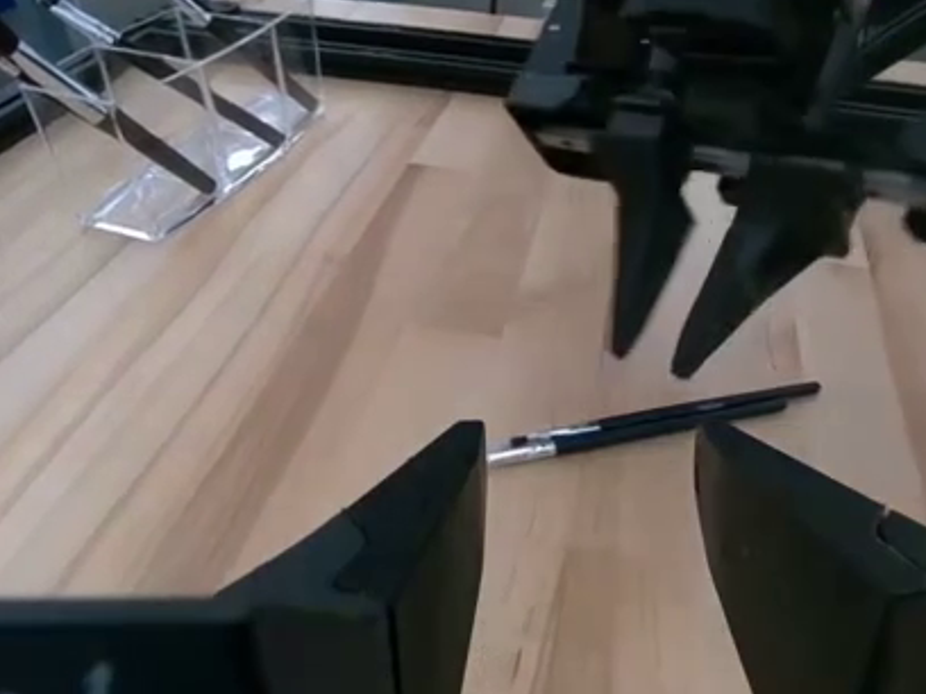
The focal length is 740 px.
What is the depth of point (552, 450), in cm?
29.5
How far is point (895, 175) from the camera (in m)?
0.22
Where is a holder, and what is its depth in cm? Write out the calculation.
Pixel: (207, 144)
Opposite edges: (63, 174), (314, 51)
Apparent size = sqrt((314 - 63)**2 + (174 - 51)**2) = 280 px
Physical size ~ 18.3 cm
Depth = focal length * physical size / apparent size = 740 * 18.3 / 280 = 48.4 cm
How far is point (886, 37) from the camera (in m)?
0.49
